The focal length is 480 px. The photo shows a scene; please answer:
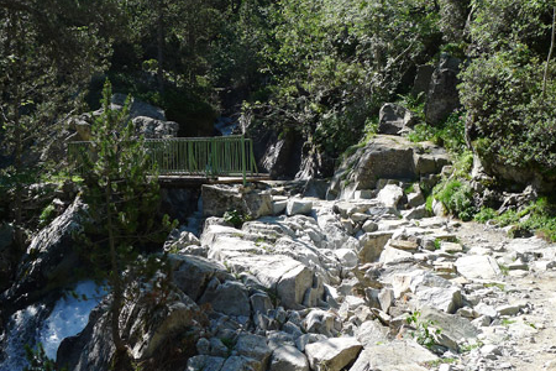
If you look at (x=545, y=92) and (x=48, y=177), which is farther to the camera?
(x=48, y=177)

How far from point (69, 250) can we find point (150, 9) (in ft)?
71.0

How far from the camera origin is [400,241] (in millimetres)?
10651

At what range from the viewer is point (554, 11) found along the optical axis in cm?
1201

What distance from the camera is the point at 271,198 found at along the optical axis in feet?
46.5

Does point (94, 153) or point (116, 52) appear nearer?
point (94, 153)

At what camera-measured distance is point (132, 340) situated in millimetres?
6416

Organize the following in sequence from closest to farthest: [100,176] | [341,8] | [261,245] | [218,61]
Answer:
[100,176], [261,245], [341,8], [218,61]

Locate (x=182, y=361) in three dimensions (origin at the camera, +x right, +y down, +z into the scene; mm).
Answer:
(-1203, 2215, 5997)

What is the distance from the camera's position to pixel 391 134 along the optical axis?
1780cm

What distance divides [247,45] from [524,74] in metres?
21.1

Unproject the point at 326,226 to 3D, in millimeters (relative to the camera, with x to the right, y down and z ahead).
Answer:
(1320, 1125, 12952)

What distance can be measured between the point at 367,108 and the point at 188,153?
7831 mm

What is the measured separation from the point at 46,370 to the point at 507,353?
5.81 meters

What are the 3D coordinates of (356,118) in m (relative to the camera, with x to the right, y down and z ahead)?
(3.17, -2.70, 19.56)

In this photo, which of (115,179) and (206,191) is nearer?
(115,179)

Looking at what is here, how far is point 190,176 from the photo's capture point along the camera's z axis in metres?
15.2

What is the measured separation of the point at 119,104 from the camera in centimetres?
2503

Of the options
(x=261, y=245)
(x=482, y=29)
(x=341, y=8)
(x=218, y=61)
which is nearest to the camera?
(x=261, y=245)

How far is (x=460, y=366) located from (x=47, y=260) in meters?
10.3

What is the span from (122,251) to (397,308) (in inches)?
172

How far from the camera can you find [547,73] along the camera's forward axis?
37.2 feet

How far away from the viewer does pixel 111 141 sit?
20.1ft
